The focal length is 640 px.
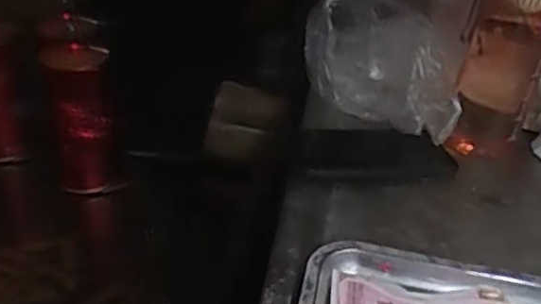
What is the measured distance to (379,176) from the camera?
2.030 ft

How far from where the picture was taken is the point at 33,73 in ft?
2.512

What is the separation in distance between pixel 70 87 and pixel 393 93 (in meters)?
0.385

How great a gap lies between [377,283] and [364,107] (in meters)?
0.290

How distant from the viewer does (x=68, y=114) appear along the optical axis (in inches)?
31.98

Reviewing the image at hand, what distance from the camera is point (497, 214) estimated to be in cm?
61.6

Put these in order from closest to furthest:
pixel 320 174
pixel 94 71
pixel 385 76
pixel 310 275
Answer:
1. pixel 310 275
2. pixel 320 174
3. pixel 385 76
4. pixel 94 71

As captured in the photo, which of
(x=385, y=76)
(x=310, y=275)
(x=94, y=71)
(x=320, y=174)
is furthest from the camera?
(x=94, y=71)

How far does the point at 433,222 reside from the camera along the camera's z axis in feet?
1.981

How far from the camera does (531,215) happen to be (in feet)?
2.017

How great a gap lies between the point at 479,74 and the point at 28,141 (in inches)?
23.41

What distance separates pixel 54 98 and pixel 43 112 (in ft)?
0.164

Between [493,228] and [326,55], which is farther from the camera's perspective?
[326,55]

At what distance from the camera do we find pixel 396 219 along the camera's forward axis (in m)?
0.600

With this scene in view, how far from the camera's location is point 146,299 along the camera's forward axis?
2.148 ft

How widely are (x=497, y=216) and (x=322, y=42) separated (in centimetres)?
26.8

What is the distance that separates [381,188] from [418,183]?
40 millimetres

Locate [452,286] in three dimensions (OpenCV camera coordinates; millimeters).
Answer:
(136, 101, 490)

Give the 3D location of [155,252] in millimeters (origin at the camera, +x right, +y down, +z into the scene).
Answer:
(-127, 111, 708)

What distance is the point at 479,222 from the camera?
0.610 meters

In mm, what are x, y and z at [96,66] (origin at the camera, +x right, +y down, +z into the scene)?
(-209, -103, 766)

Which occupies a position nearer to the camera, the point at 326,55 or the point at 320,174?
the point at 320,174
